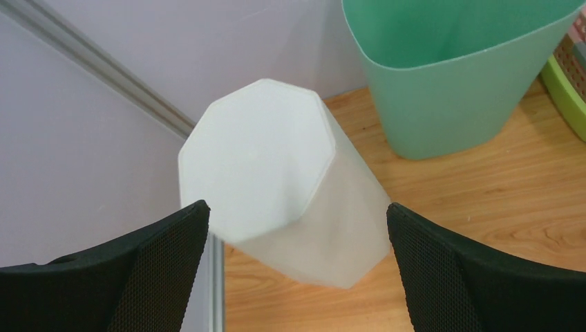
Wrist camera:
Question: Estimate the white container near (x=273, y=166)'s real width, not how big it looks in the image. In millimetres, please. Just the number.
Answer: 138

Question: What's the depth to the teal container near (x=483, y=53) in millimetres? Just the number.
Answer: 264

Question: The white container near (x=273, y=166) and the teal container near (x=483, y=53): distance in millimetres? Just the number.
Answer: 212

